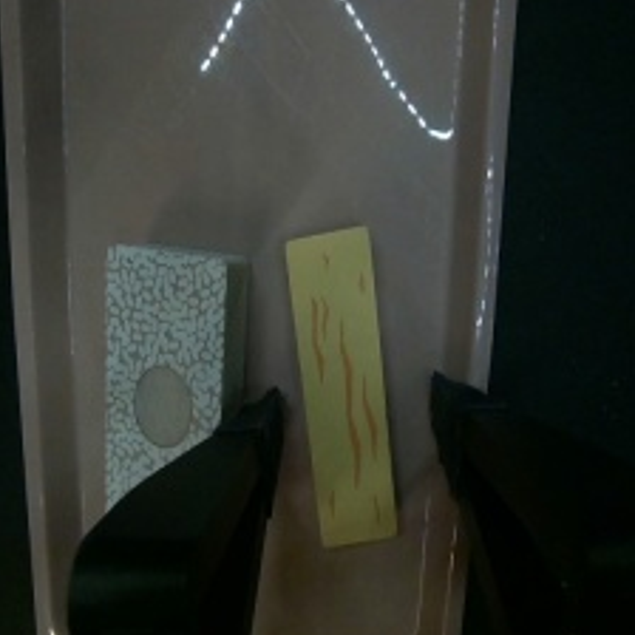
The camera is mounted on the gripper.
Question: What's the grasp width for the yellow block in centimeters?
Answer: approximately 2.5 centimeters

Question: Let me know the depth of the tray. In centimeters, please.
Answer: approximately 14.0 centimeters

